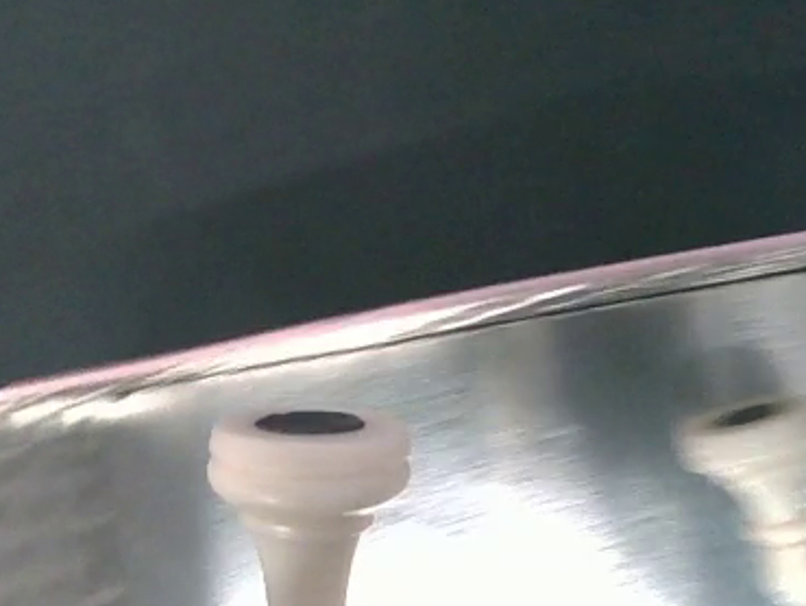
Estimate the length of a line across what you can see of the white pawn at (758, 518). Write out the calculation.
True size ≈ 3.3 cm
Edges: (740, 405), (771, 592)
Size in pixels = √((771 - 740)² + (592 - 405)²) = 190 px
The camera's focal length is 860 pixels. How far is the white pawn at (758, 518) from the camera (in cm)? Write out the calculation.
Depth = focal length × true size / size in pixels = 860 × 3.3 / 190 = 14.9 cm
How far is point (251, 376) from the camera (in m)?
0.184
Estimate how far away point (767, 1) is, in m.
0.148
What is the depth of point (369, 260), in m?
0.176
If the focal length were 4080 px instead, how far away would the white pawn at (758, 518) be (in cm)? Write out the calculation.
Depth = focal length × true size / size in pixels = 4080 × 3.3 / 190 = 70.9 cm
